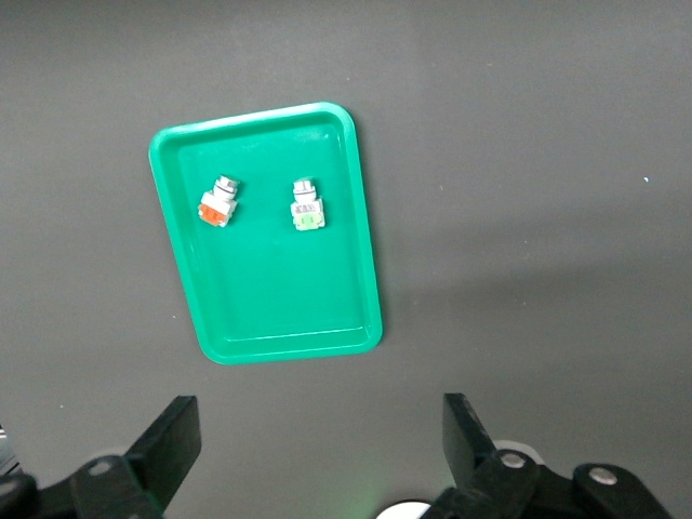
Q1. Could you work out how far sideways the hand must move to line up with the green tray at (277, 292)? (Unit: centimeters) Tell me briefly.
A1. Looks like 9.2 centimetres left.

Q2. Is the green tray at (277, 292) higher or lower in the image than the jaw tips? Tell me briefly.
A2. In the image, the green tray at (277, 292) appears higher than the jaw tips.

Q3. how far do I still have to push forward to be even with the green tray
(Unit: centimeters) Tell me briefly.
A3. Around 42.9 centimetres forward.

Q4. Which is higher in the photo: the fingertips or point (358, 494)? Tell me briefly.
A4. The fingertips are higher in the photo.

